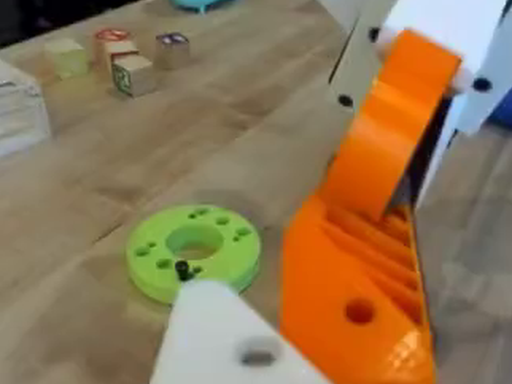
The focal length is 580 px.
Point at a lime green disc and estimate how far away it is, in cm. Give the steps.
Position in the image: (193, 241)
Edge pixels: (127, 263), (259, 240)
Span in the image = √((259 − 127)² + (263 − 240)²) = 134 px
Real span ≈ 8.7 cm
Depth = focal length × real span ÷ span in the image = 580 × 8.7 ÷ 134 = 37.7 cm
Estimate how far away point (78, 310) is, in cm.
36.2
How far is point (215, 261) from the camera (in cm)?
38.2
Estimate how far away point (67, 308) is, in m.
0.36
